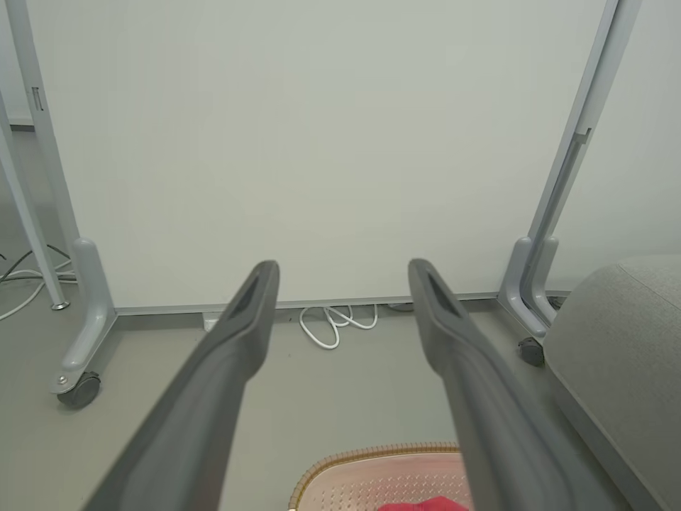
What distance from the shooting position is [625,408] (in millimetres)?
474

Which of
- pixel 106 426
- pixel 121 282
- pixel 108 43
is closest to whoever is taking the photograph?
pixel 108 43

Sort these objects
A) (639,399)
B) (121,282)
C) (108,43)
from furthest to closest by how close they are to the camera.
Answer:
(121,282) → (108,43) → (639,399)

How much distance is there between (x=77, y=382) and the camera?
622 mm

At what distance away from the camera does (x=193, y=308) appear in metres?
0.792

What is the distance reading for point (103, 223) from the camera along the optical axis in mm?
667

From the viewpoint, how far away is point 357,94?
0.615m

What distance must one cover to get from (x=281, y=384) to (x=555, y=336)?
0.536 meters

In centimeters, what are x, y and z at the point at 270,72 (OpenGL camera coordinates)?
(-11.8, 31.0, -57.8)

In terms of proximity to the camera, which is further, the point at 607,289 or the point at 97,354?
the point at 97,354

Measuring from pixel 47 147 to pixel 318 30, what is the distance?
50.0 cm

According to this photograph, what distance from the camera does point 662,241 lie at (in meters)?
0.890

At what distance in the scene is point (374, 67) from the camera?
0.596 meters

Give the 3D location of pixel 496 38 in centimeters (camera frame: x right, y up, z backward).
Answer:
(28.3, 39.5, -59.7)

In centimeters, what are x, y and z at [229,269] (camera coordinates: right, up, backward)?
(-23.7, -2.9, -75.5)

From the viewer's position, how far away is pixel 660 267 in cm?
50.6

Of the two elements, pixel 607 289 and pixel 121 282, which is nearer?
pixel 607 289

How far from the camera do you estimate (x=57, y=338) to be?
0.781 m

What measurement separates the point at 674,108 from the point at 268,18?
875mm

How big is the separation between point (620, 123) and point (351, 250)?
653 millimetres

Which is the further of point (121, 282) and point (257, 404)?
point (121, 282)

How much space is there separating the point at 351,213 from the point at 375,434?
1.399ft

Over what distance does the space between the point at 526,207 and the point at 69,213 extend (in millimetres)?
951
